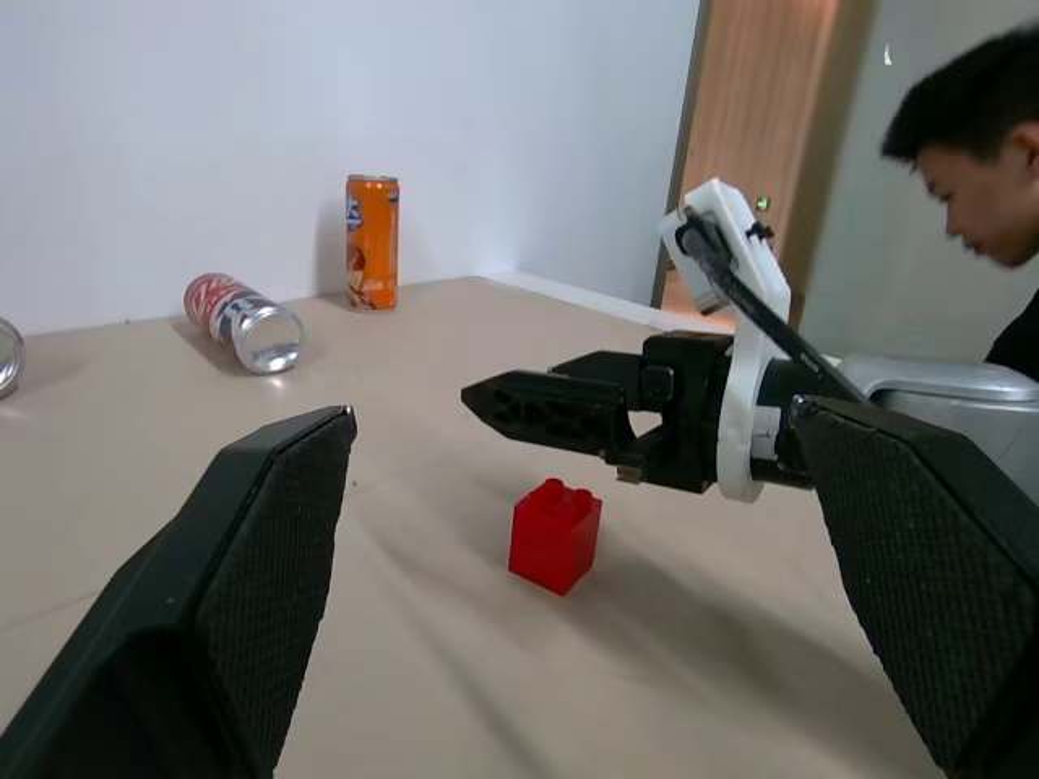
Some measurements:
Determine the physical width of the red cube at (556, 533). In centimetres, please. 4.1 centimetres.
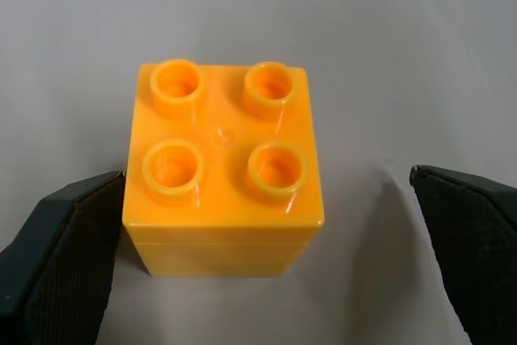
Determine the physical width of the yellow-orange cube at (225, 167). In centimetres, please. 3.5 centimetres.
